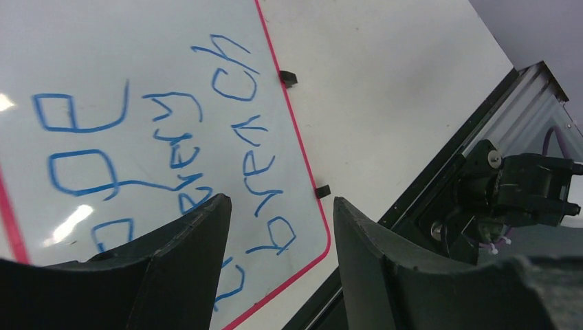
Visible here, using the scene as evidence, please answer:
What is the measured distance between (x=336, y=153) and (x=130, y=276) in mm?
372

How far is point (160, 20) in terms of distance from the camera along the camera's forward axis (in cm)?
33.4

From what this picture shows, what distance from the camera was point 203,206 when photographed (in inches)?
4.83

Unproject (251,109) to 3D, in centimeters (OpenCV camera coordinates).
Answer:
(-4.8, -7.3, 36.9)

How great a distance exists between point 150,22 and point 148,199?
19.7cm

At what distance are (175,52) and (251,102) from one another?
0.101 m

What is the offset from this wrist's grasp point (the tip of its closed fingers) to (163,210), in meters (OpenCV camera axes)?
(-0.120, 0.025, 0.145)

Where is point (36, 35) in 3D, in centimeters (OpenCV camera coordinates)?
(-23.6, -12.4, 27.4)

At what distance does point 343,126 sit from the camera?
0.421 m

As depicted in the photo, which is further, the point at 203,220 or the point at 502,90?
the point at 502,90

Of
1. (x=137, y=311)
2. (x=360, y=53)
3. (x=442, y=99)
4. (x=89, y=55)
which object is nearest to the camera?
(x=137, y=311)

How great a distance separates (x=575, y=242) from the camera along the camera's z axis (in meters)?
0.542

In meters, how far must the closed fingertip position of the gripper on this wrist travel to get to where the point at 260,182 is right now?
0.215

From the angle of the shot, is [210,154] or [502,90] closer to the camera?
[210,154]

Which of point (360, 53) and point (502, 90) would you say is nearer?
point (360, 53)

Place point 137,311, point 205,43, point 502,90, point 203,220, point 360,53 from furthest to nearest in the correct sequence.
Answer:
1. point 502,90
2. point 360,53
3. point 205,43
4. point 203,220
5. point 137,311

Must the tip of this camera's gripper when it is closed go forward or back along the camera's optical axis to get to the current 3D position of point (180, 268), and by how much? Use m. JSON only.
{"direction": "back", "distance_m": 0.063}

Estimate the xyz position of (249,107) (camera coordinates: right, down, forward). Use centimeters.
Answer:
(-4.9, -7.6, 36.8)

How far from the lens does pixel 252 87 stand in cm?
37.4

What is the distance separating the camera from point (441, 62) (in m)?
0.481

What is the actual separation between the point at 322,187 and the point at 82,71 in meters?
0.294

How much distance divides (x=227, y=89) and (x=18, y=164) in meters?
0.209

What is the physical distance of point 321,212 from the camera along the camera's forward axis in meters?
0.402

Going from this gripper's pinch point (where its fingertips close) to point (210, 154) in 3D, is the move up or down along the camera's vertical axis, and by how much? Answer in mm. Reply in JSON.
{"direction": "up", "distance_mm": 33}

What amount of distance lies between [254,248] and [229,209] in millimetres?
210

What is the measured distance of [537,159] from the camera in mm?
346

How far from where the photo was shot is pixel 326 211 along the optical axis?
40.5 cm
